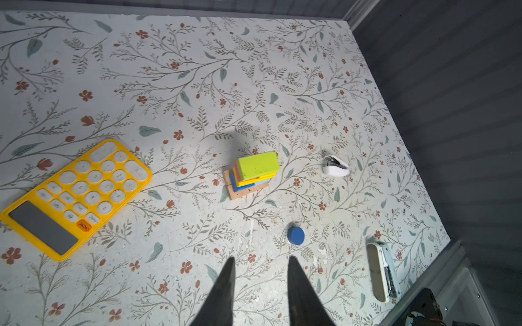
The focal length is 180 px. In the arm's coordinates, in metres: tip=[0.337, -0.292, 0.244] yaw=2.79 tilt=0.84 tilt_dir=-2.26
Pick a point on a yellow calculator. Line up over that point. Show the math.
Yellow calculator: at (76, 197)
Where the gripper would land: (209, 241)
Error right in the picture ~ -0.177 m
Error up in the picture ~ 0.055 m
Picture right, in the arm's axes = (cos(yaw), sin(yaw)) = (cos(2.79), sin(2.79)) = (-0.939, 0.344)
Picture up, in the arm's axes = (-sin(yaw), cos(yaw)) = (-0.344, -0.939)
Move = error right * picture right + error up * picture up = -0.177 * (-0.939, 0.344) + 0.055 * (-0.344, -0.939) = (0.147, -0.113) m
Target = tip + move = (0.337, -0.292) + (0.147, -0.113) = (0.484, -0.405) m
Length of the move = sqrt(0.147**2 + (-0.113)**2) = 0.185 m
Already lined up (within 0.02 m)? 0.185 >= 0.02, so no
